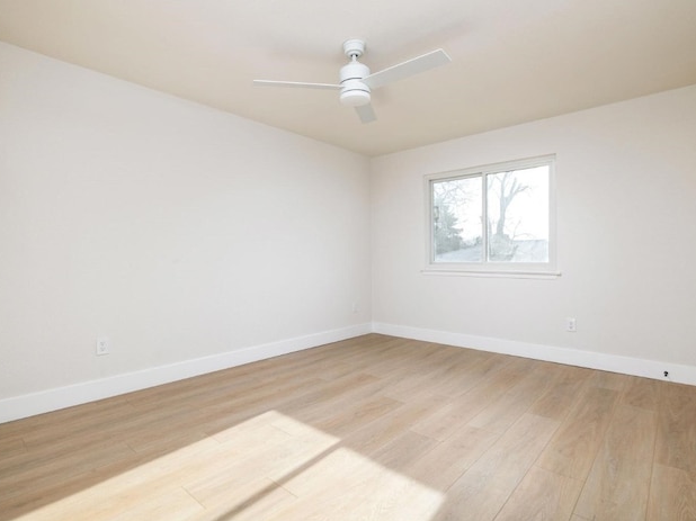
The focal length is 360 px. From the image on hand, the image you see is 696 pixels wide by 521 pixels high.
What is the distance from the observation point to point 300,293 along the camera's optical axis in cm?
406

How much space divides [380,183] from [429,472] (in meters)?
3.80

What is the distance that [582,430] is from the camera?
7.10 ft

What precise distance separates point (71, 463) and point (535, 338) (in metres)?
3.79

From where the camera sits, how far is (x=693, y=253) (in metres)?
2.93

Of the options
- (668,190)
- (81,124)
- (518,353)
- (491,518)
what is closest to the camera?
(491,518)

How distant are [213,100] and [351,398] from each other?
2.73 meters

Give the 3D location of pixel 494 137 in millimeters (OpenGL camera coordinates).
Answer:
(1588, 1329, -3934)

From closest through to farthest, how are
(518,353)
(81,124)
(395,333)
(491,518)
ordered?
(491,518), (81,124), (518,353), (395,333)

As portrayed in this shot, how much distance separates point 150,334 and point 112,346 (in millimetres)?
276

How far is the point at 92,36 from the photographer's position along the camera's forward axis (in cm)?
219

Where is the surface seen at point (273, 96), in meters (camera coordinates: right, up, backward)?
(-0.63, 1.37, -3.01)

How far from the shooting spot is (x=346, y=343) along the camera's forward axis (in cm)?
435

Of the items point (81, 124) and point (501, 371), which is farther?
point (501, 371)

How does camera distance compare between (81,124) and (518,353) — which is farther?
(518,353)

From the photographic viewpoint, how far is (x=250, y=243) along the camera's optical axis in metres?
3.60

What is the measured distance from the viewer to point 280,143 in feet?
12.7

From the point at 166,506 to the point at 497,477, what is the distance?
1.47 meters

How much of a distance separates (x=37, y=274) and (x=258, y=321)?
1800 millimetres

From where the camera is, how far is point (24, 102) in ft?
7.65

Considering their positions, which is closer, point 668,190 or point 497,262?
point 668,190

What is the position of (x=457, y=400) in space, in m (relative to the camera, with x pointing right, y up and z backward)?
(0.79, -1.01, -2.63)

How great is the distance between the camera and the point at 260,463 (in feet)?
5.98
